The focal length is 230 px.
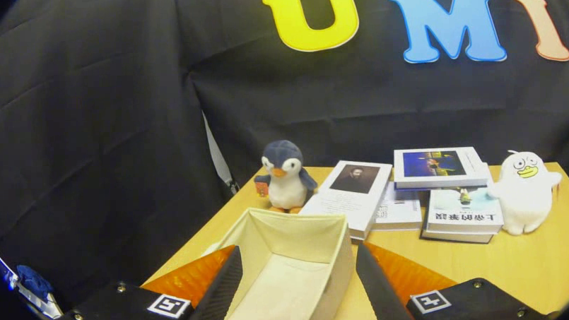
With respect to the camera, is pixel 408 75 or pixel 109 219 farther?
pixel 109 219

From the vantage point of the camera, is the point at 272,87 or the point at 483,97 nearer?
the point at 483,97

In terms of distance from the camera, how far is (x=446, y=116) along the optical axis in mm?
616

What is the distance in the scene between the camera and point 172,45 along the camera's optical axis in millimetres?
800

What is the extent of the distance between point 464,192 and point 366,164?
12.12 inches

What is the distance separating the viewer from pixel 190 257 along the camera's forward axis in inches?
22.65

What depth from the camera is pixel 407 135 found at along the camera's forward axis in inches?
28.46

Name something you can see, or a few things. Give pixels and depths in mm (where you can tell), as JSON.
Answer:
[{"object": "plush penguin", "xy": [285, 176], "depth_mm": 573}, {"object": "wooden table", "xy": [517, 261]}, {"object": "white plush duck", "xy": [524, 188]}, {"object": "cream fabric storage box", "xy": [291, 269], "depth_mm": 445}]

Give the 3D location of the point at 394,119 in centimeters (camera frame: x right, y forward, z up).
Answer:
(37.4, 71.6, 15.8)

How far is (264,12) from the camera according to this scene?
672mm

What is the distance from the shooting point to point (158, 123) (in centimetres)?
84.8

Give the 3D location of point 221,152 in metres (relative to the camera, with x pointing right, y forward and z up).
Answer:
(-0.330, 1.186, 0.042)

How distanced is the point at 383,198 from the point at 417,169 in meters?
0.12

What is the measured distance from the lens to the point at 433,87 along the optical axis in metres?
0.59

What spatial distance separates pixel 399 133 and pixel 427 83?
229mm

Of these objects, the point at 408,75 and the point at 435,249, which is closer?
the point at 435,249

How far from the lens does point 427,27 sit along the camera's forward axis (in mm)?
490

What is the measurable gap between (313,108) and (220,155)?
0.62 metres
